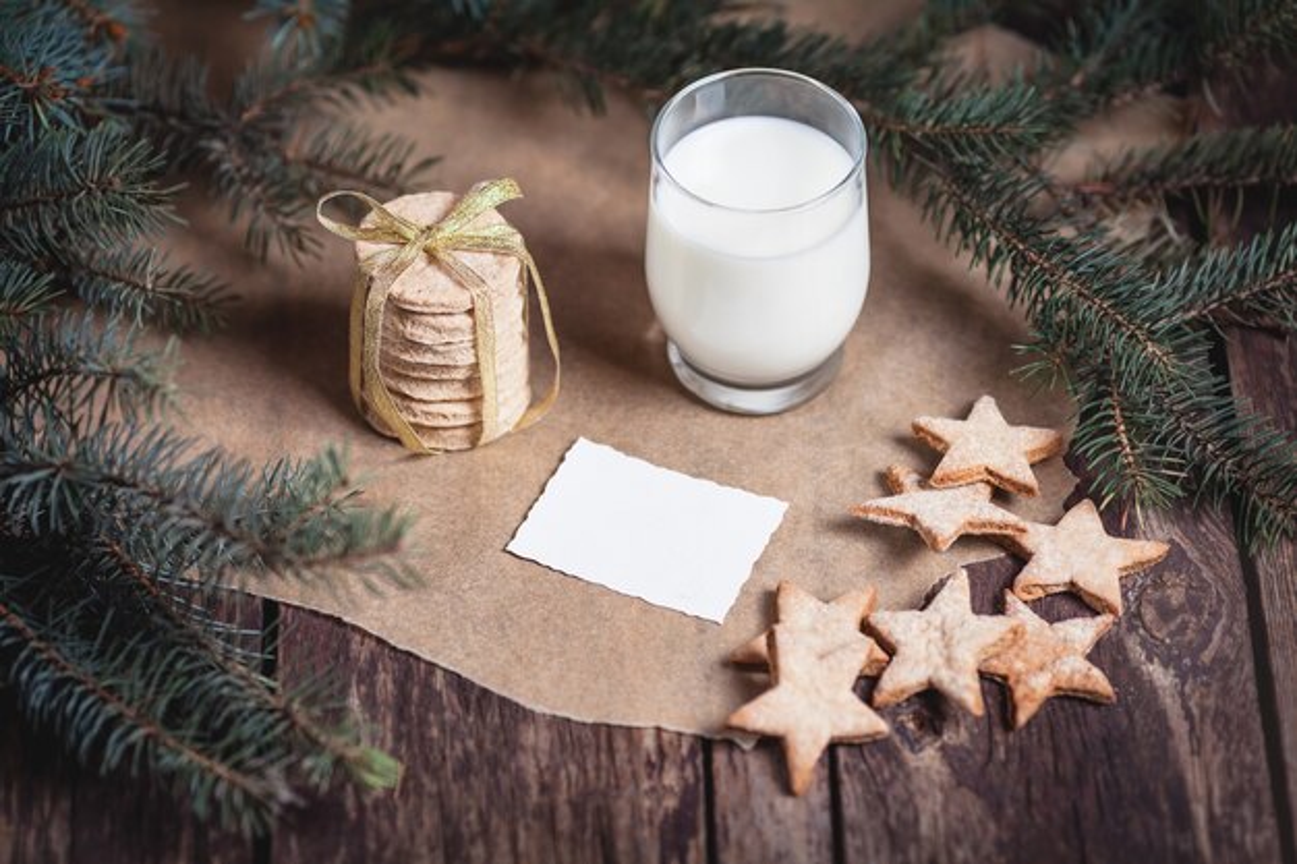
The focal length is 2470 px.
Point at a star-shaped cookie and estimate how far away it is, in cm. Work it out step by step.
Location: (809, 703)
Edge pixels: (804, 790), (813, 637)
Size in the image = √((813 - 804)² + (790 - 637)²) = 153 px
Physical size ≈ 4.9 cm
Distance from the camera = focal length × physical size / size in the image = 2470 × 4.9 / 153 = 79.1 cm
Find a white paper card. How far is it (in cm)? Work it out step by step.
Location: (647, 531)
Edge pixels: (531, 508), (761, 552)
Size in the image = √((761 - 531)² + (552 - 508)²) = 234 px
Physical size ≈ 8.1 cm
Distance from the camera = focal length × physical size / size in the image = 2470 × 8.1 / 234 = 85.5 cm
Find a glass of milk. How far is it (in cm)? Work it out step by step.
Location: (757, 235)
Edge pixels: (753, 413), (761, 69)
Size in the image = √((761 - 753)² + (413 - 69)²) = 344 px
Physical size ≈ 12.0 cm
Distance from the camera = focal length × physical size / size in the image = 2470 × 12.0 / 344 = 86.2 cm
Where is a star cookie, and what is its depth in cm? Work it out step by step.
Location: (939, 510)
Edge pixels: (854, 506), (1026, 525)
Size in the image = √((1026 - 854)² + (525 - 506)²) = 173 px
Physical size ≈ 5.9 cm
Distance from the camera = focal length × physical size / size in the image = 2470 × 5.9 / 173 = 84.2 cm
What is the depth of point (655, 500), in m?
0.865
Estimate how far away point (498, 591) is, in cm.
83.9
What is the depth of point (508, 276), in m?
0.855
